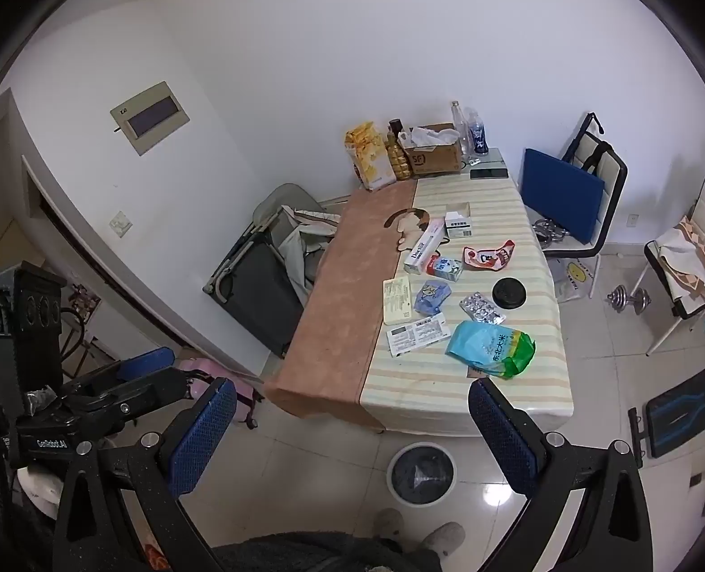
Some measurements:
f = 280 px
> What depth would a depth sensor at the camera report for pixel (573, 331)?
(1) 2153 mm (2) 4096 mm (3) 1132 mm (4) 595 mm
(3) 1132 mm
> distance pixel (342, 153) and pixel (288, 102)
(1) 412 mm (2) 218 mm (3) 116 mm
(1) 412 mm
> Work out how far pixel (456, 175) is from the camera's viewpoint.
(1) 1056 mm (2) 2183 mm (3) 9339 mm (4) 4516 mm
(1) 1056 mm
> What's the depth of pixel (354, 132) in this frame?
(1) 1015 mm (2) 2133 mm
(1) 1015 mm
